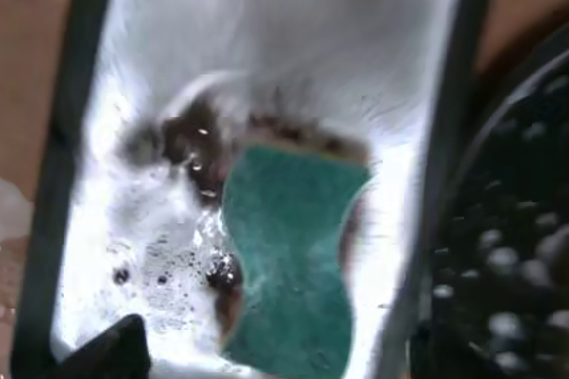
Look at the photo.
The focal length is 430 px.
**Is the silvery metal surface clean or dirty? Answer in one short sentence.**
It is dirty, with dark brown stains on it.

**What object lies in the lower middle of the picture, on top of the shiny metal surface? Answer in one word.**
Sponge

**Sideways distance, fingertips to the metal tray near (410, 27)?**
0.068 m to the right

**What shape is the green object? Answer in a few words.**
Rectangular with curved-in sides

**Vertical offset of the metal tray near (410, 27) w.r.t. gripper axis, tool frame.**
0.049 m up

